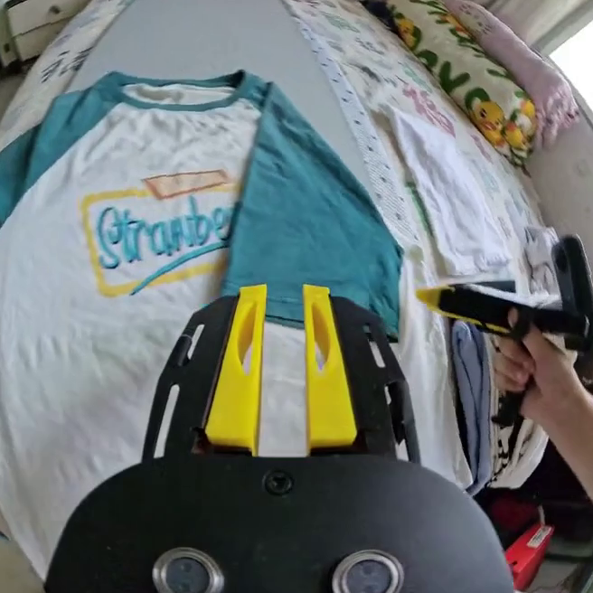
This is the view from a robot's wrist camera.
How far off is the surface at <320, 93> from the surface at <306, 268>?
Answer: 40.3 centimeters
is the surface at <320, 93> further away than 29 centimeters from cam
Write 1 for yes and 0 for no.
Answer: 1
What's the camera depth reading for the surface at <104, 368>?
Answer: 20.0 centimeters
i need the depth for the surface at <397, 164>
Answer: 46.7 centimeters
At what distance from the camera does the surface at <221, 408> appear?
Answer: 6.8 centimeters
